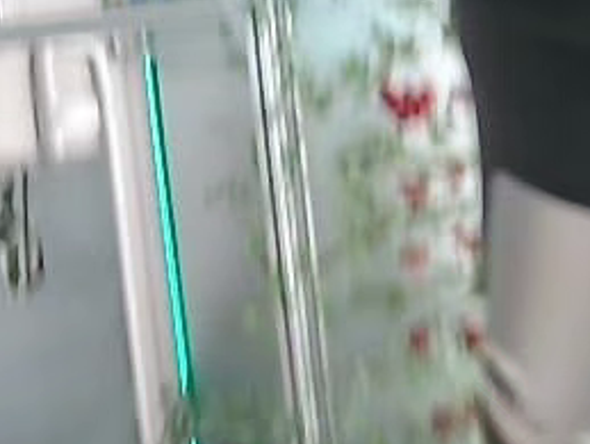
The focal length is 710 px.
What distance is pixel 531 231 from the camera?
8.6cm

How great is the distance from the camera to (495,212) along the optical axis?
0.091m

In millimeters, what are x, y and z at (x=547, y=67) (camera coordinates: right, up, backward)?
(25, 16, -72)

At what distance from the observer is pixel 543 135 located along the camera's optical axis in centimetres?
7.7

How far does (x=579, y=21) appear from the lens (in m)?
0.065

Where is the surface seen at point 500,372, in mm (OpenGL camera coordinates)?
(30, -22, -109)

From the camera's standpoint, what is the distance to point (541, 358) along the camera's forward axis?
0.097m

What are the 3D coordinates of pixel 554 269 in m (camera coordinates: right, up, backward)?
(0.030, -0.005, -0.087)

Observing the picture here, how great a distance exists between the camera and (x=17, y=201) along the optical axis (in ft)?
2.024

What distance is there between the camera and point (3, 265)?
1.904 ft

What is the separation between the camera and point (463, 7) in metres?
0.075

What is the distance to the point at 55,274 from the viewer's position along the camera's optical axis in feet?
2.298
